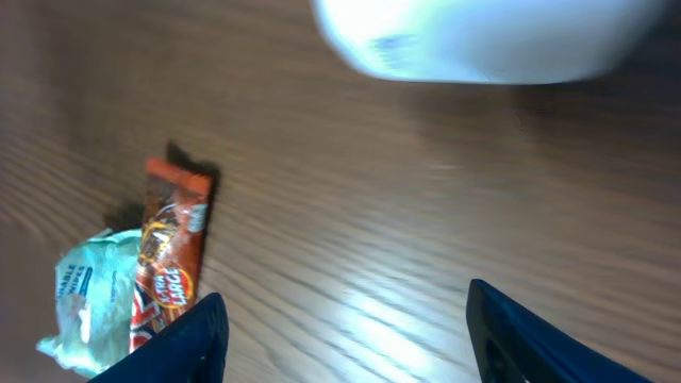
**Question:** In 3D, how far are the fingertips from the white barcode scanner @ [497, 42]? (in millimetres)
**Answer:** Approximately 96 millimetres.

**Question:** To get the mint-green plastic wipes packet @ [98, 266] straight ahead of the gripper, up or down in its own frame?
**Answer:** Down.

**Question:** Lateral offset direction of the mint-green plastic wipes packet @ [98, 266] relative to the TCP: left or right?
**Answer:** Left.

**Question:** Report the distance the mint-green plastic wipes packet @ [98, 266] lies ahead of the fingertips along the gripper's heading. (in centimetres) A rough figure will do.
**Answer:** Approximately 11 centimetres.

